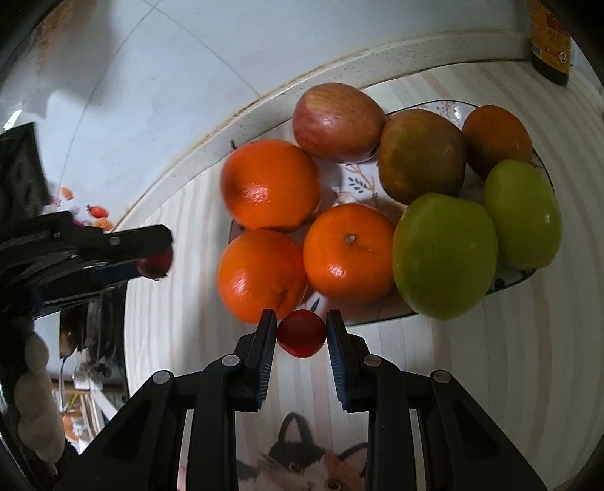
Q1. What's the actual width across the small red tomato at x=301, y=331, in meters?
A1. 0.025 meters

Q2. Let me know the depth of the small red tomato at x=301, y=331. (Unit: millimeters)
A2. 116 millimeters

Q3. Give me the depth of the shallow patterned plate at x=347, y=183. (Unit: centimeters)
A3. 19.6 centimeters

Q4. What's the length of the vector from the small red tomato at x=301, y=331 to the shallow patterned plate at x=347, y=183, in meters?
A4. 0.137 meters

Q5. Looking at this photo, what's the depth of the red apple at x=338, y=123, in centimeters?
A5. 13.2 centimeters

